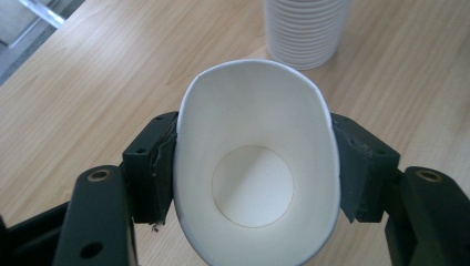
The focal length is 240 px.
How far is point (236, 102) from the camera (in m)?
0.113
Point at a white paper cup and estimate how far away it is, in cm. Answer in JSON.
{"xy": [306, 22], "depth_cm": 18.6}
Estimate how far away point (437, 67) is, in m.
0.219
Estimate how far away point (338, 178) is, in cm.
8.8
